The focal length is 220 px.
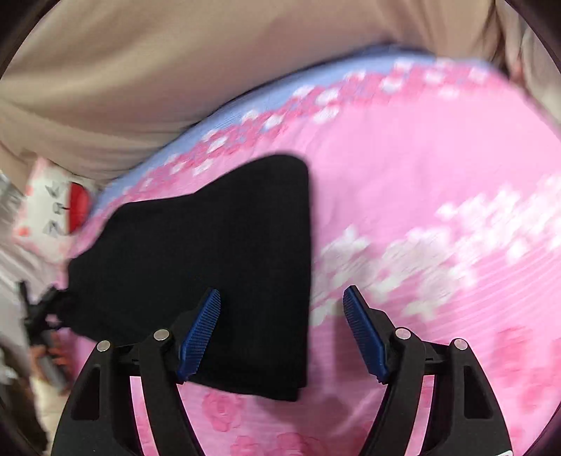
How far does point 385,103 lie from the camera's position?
21.8cm

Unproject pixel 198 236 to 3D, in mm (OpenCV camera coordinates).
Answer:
(-77, -1, 194)

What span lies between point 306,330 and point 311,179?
0.135 metres

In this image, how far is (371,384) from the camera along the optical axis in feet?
0.323

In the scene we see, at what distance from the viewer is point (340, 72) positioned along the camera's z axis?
289 mm

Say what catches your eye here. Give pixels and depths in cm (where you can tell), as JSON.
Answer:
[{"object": "pillow", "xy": [53, 207]}, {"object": "curtain", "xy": [175, 69], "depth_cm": 24.7}, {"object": "pants", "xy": [210, 262], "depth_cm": 17.4}]

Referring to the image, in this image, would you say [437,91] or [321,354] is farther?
[437,91]

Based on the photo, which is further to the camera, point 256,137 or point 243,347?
point 256,137

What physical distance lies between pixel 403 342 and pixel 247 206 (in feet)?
0.506

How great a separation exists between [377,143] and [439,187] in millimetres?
82

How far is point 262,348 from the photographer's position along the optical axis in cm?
12.8

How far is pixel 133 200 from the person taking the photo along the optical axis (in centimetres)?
39.1

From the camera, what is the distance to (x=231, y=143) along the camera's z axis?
307mm

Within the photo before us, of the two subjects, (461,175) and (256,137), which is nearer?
(461,175)

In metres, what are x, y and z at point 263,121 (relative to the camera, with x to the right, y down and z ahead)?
(-0.026, -0.178, 0.302)

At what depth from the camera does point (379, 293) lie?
125 millimetres

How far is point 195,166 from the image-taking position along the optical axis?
323 millimetres

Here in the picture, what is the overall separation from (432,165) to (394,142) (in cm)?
4.9
